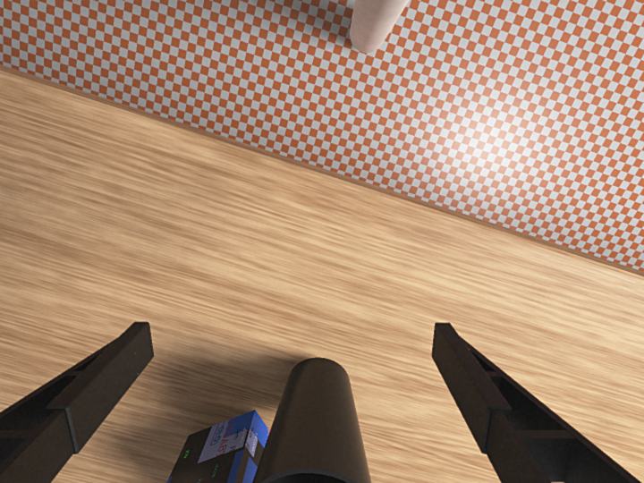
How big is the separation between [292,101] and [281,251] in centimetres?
79.2

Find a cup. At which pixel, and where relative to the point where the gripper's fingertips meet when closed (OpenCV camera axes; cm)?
(315, 429), offset (0.7, 6.9, 6.6)

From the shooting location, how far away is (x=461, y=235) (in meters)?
0.233

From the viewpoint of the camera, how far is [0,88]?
21.3 centimetres

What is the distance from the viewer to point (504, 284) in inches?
9.60

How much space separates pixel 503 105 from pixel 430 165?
23.2cm

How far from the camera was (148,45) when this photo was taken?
2.959 feet

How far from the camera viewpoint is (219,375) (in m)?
0.277

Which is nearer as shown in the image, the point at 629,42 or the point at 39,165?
the point at 39,165

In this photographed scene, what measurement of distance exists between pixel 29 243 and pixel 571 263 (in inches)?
14.73

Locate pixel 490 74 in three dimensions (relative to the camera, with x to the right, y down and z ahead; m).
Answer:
(0.432, -0.427, 0.898)

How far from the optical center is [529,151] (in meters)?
0.955

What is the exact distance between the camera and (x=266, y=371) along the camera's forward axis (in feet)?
0.900

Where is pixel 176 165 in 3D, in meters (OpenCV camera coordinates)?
(-0.093, -0.048, 0.225)

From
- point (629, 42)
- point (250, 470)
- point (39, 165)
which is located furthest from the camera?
point (629, 42)

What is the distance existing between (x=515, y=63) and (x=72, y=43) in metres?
1.138

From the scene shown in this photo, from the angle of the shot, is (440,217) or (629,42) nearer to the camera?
(440,217)

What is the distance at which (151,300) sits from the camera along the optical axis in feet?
0.844
